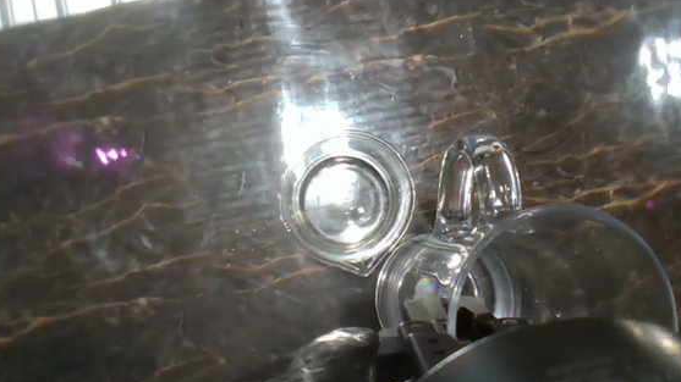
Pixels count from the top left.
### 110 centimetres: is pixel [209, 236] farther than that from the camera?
No.

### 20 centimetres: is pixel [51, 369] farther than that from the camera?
Yes.

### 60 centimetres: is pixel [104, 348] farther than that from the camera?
No.

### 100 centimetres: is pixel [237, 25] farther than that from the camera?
No.

